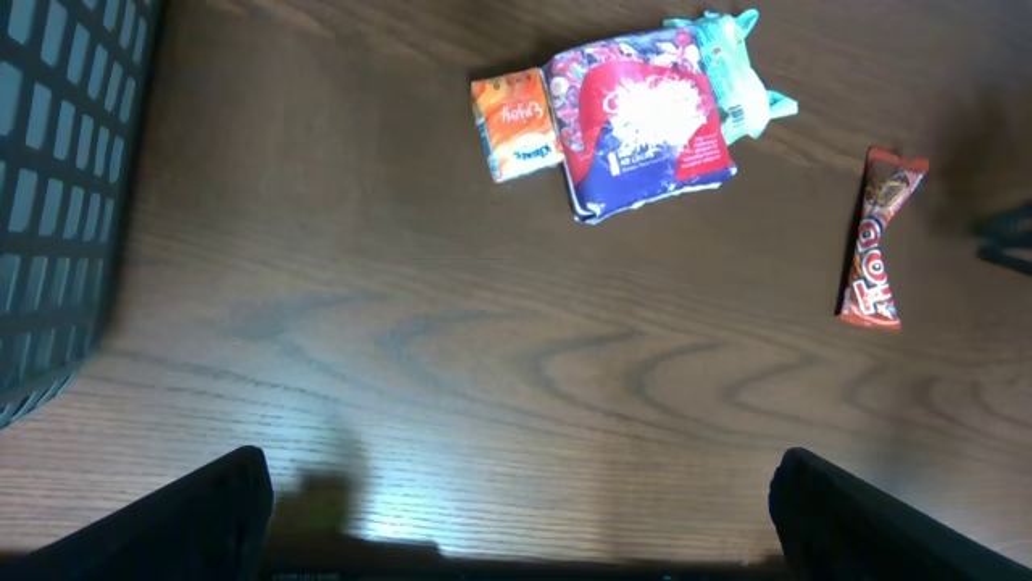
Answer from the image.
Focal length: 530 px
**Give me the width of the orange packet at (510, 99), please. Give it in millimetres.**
54 mm

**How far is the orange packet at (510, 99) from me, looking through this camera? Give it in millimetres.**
385 mm

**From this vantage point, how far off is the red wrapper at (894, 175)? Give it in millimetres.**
525 mm

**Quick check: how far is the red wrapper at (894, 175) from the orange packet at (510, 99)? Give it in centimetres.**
41.2 cm

